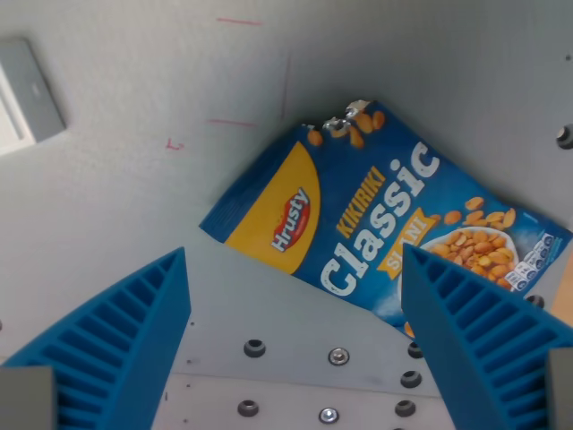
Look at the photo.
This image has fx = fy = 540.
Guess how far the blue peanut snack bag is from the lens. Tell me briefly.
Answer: 36.8 cm or so.
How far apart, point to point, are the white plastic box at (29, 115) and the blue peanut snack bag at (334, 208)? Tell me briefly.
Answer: approx 20.2 cm
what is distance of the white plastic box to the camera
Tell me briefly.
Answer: It's 33.8 cm away.
